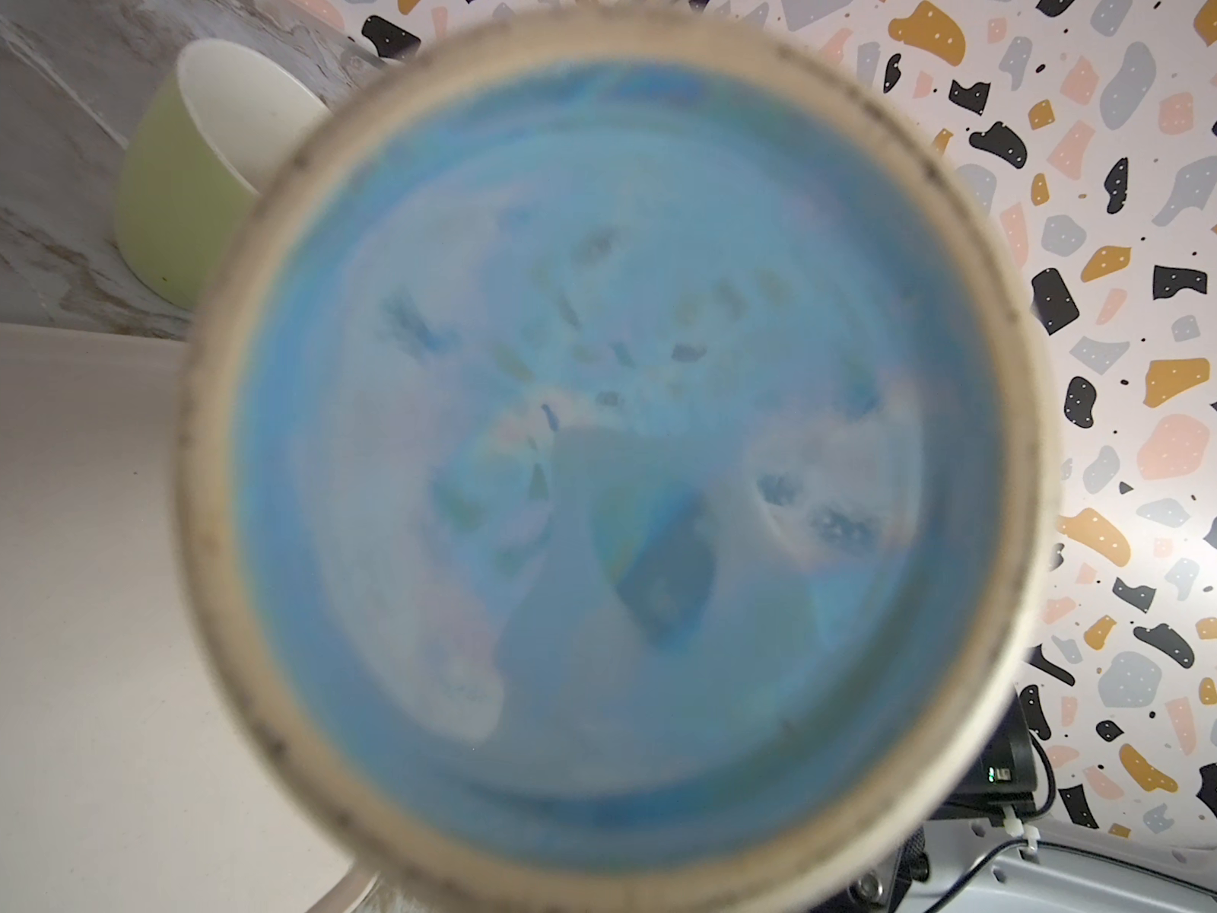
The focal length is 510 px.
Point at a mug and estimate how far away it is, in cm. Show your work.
Location: (229, 119)
Opposite edges: (127, 264), (270, 60)
Span in pixels = sqrt((270 - 127)^2 + (264 - 60)^2) = 249 px
Actual span: about 11.3 cm
Distance = focal length * actual span / span in pixels = 510 * 11.3 / 249 = 23.1 cm
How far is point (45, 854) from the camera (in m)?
0.177
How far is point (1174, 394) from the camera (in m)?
0.496
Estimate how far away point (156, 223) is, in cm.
22.8
